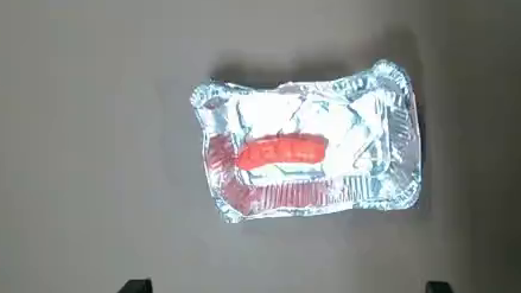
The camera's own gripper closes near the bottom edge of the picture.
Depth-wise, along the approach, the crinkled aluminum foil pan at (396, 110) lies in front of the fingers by 337 mm.
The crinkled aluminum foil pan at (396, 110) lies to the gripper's right.
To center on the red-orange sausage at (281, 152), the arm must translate left.
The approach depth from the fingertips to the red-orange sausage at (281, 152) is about 355 mm.
